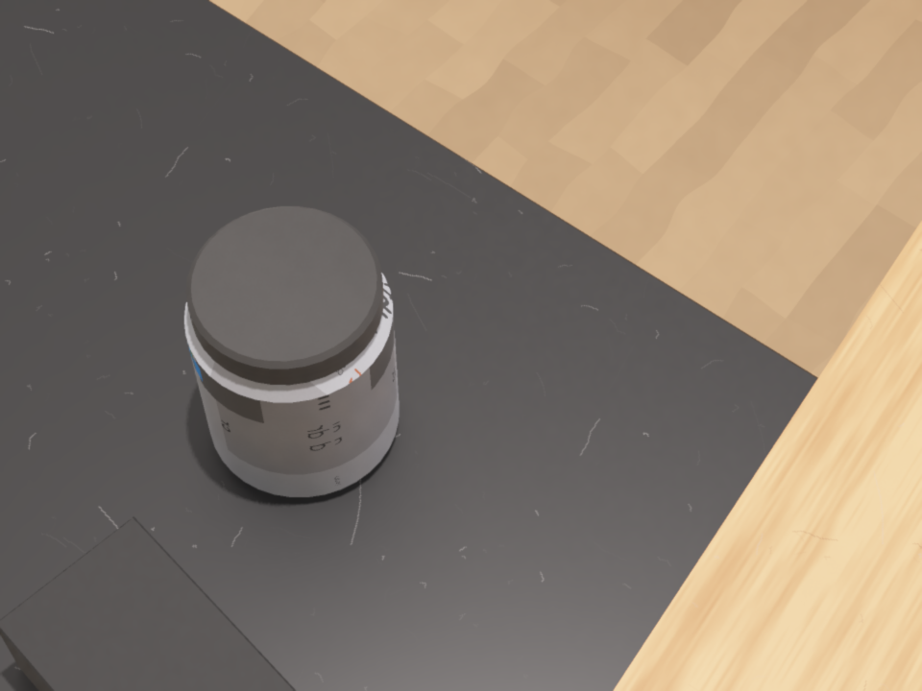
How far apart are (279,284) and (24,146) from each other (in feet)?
0.71

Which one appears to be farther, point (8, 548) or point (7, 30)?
point (7, 30)

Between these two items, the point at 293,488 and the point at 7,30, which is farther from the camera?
the point at 7,30

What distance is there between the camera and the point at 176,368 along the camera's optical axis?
0.72m

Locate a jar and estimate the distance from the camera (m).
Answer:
(294,350), 0.612 m

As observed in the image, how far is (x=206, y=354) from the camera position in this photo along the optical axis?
63.0 cm

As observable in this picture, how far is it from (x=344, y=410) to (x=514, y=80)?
1.20 m

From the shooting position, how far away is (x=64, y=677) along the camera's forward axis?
0.61 metres

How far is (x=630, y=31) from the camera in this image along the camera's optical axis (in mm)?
1832

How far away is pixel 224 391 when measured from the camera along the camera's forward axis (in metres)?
0.63

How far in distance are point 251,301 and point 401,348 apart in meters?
0.12

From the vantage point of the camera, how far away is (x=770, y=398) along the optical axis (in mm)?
717

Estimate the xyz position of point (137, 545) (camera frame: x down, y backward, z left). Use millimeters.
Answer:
(73, -636, 117)

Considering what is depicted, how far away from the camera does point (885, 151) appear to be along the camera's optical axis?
68.82 inches

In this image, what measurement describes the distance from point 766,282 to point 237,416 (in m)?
1.09

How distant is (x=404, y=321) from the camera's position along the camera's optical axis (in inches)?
29.01

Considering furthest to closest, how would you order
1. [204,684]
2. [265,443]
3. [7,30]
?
[7,30] > [265,443] > [204,684]

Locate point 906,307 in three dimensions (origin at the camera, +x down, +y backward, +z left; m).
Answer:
(-0.016, -0.740, -0.188)
